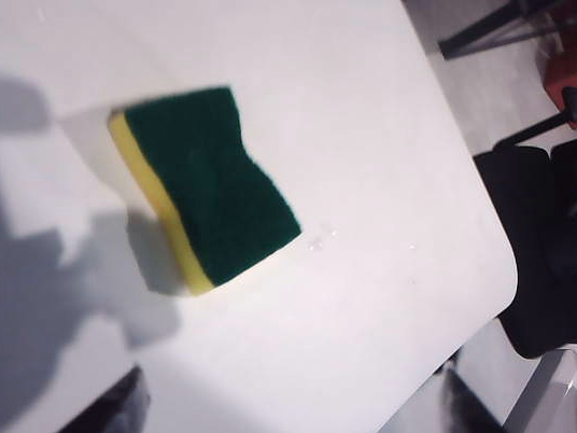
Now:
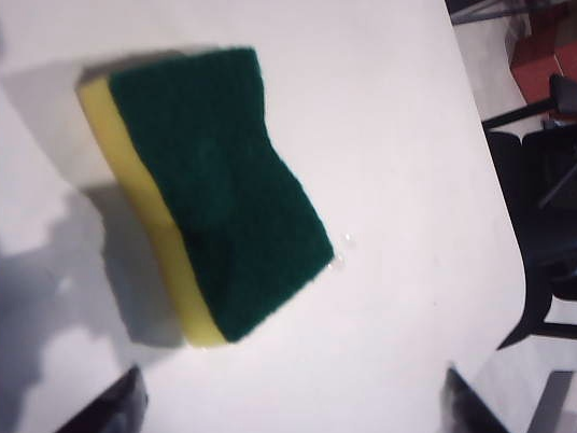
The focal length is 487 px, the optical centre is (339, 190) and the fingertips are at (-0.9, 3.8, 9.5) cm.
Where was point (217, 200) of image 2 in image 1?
[203, 190]
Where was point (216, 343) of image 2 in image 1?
[206, 287]
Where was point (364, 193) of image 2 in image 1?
[339, 192]
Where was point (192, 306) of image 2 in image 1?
[188, 262]
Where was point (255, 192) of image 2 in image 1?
[233, 185]
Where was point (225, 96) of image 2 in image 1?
[207, 120]
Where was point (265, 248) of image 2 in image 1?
[241, 223]
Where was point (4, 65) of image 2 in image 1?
[60, 111]
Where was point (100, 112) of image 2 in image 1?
[122, 136]
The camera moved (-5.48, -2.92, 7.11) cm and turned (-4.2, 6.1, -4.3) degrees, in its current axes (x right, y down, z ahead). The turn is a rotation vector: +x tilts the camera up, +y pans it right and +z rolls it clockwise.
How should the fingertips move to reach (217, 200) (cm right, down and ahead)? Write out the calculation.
In image 1: (203, 190)
Lens distortion: small
With the camera's turn undone = (203, 190) rotated by (4.2, -6.1, 4.3) degrees = (146, 141)
Parallax in x = 146 - 217 = -71 px
Pixels from centre = 146 - 339 = -193 px
Depth = (focal length * move right - pixels from centre * move ahead) / parallax = (487 * (-5.48) - (-193) * 7.11) / (-71) = (-2668.76 - (-1372.23)) / (-71) = -1296.53 / (-71) = 18.3 cm
Right of the camera = (x - centre x) * depth / focal length = (217 - 339) * 18.3 / 487 = -4.6 cm
Down from the camera = (y - centre y) * depth / focal length = (200 - 190) * 18.3 / 487 = 0.4 cm
Offset = (right, down, depth) - fingertips = (-4.6, 0.4, 18.3) - (-0.9, 3.8, 9.5) = (-3.7, -3.4, 8.8) cm
Between the fingers? no
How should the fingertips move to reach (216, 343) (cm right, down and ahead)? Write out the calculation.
In image 1: (206, 287)
Lens distortion: small
With the camera's turn undone = (206, 287) rotated by (4.2, -6.1, 4.3) degrees = (144, 241)
Parallax in y = 241 - 343 = -102 px
Pixels from centre = 241 - 190 = 51 px
Depth = (focal length * move down - pixels from centre * move ahead) / parallax = (487 * (-2.92) - 51 * 7.11) / (-102) = (-1422.04 - 362.61) / (-102) = -1784.65 / (-102) = 17.5 cm
Right of the camera = (x - centre x) * depth / focal length = (216 - 339) * 17.5 / 487 = -4.4 cm
Down from the camera = (y - centre y) * depth / focal length = (343 - 190) * 17.5 / 487 = 5.5 cm
Offset = (right, down, depth) - fingertips = (-4.4, 5.5, 17.5) - (-0.9, 3.8, 9.5) = (-3.5, 1.7, 8.0) cm
Between the fingers? no
